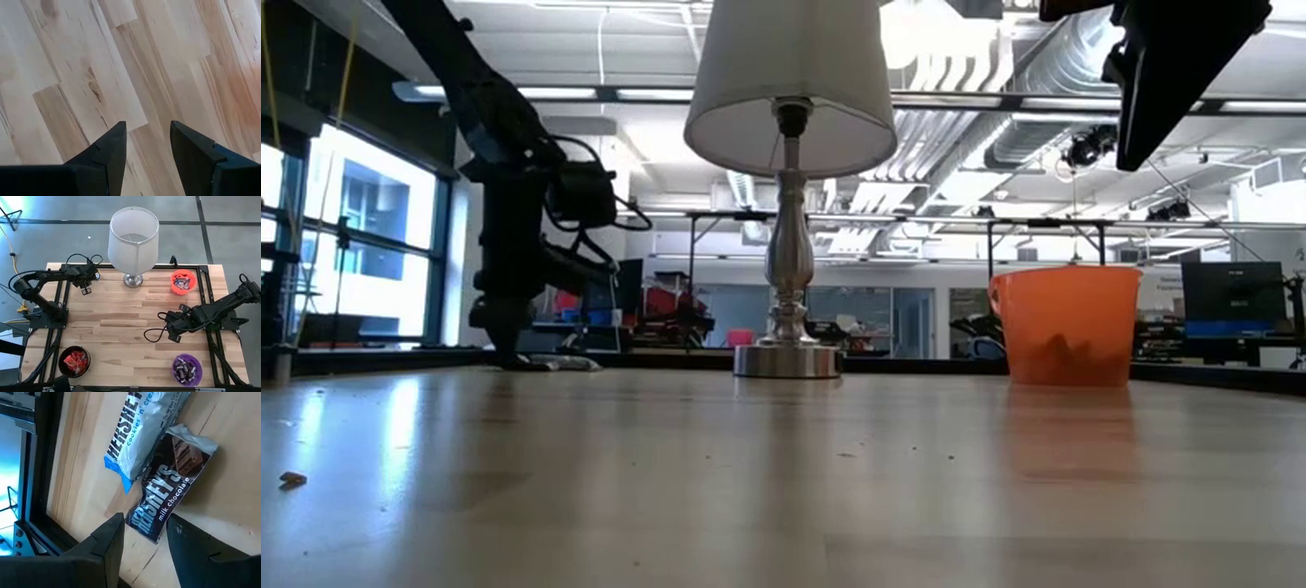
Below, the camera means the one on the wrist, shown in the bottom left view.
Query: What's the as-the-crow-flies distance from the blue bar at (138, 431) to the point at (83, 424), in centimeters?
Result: 5.7 cm
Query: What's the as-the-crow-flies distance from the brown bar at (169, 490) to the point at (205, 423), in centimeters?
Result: 4.1 cm
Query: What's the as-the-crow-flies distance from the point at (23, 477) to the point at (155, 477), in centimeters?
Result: 13.3 cm
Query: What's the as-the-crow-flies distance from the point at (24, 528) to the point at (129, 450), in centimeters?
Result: 15.8 cm
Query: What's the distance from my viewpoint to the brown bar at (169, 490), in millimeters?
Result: 105 mm
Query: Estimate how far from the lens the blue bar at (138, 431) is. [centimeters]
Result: 10.1 cm
